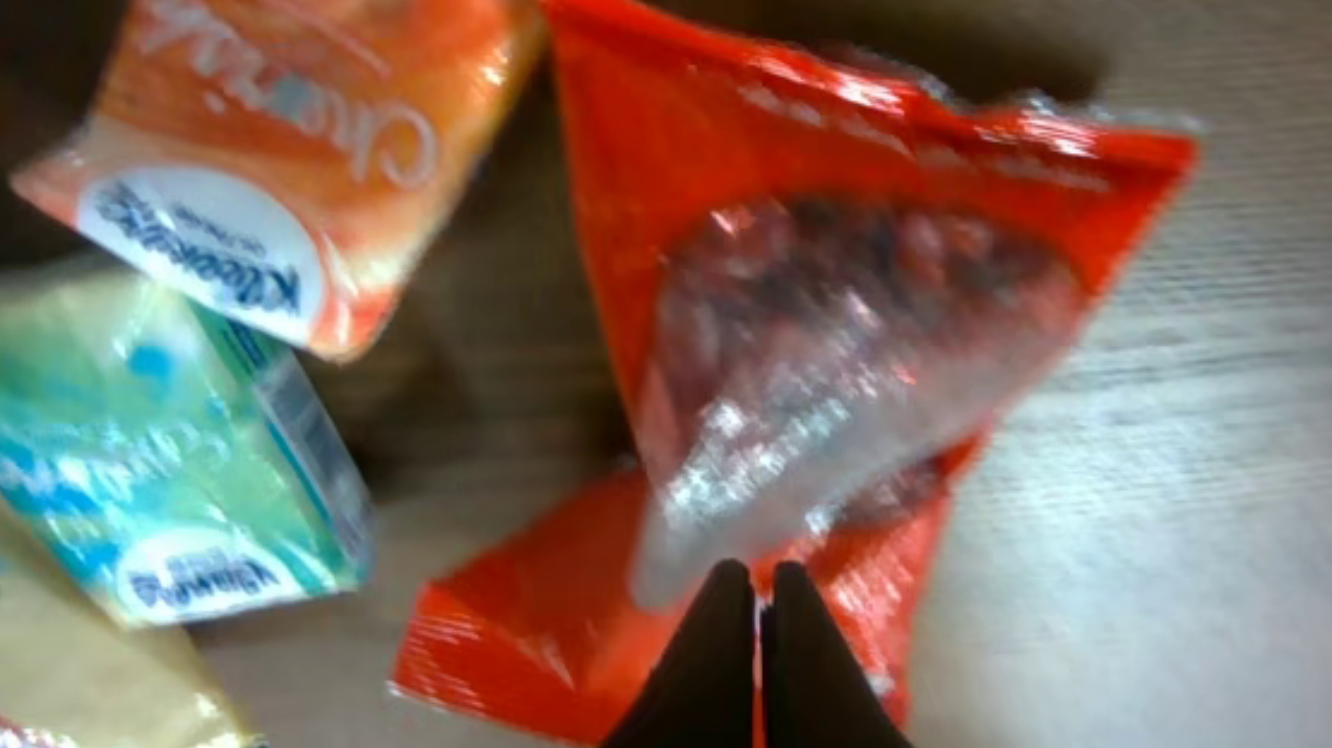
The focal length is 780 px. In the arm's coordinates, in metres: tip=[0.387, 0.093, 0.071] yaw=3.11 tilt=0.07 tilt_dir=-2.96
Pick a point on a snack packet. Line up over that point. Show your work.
Snack packet: pixel (102, 689)
Going straight down, the gripper lands at: (732, 328)
Offset right in the picture ≈ -0.129 m
Offset up in the picture ≈ -0.063 m
Picture right, in the arm's axes = (cos(yaw), sin(yaw)) = (cos(3.11), sin(3.11)) = (-1.000, 0.032)
Picture up, in the arm's axes = (-sin(yaw), cos(yaw)) = (-0.032, -1.000)
Move = offset right * picture right + offset up * picture up = -0.129 * (-1.000, 0.032) + (-0.063) * (-0.032, -1.000) = (0.131, 0.059) m
Goal = tip + move = (0.387, 0.093) + (0.131, 0.059) = (0.518, 0.152) m
Distance to move = sqrt(0.131^2 + 0.059^2) = 0.144 m
Lined up already (within 0.02 m)? 0.144 >= 0.02, so no
